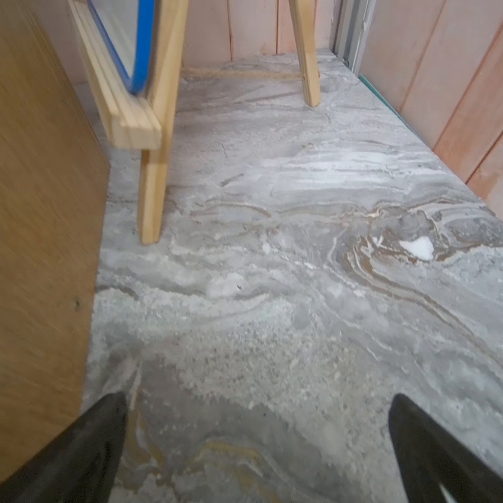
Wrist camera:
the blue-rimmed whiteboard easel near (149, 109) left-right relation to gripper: left
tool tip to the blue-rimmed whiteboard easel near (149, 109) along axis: 101 mm
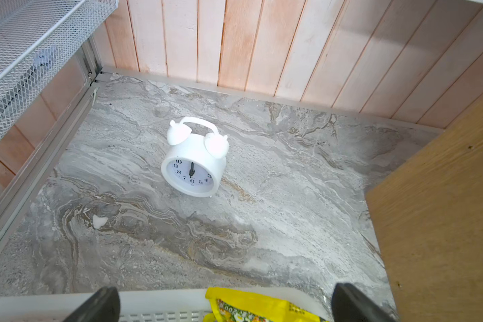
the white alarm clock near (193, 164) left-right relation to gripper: left
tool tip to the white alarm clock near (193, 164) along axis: 214 mm
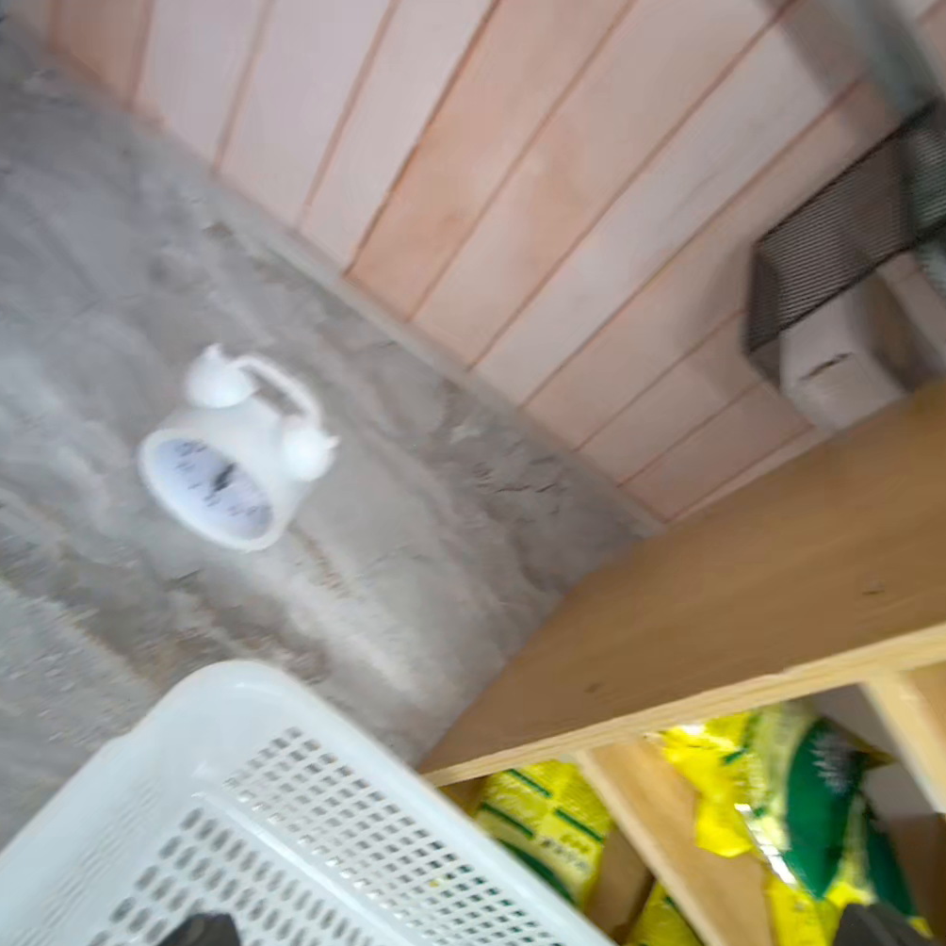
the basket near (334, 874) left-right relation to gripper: left
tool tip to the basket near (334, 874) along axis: 194 mm
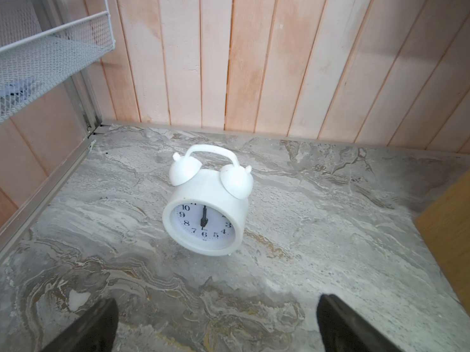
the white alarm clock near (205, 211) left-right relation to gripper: left
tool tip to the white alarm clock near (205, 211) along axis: 112 mm
